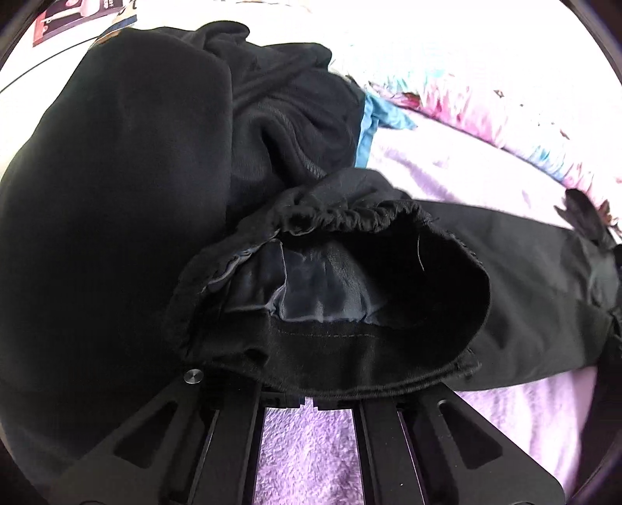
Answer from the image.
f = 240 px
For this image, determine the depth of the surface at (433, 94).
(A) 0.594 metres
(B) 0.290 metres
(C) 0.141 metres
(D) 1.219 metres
A
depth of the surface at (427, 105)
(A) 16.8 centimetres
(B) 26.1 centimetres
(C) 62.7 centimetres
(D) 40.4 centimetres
C
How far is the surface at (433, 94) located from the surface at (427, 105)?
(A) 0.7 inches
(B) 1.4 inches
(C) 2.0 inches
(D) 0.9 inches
C
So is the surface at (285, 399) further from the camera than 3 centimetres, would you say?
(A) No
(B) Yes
B
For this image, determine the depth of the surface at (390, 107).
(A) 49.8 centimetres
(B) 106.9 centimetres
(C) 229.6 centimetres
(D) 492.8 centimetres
A
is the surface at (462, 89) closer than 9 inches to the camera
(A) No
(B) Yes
A
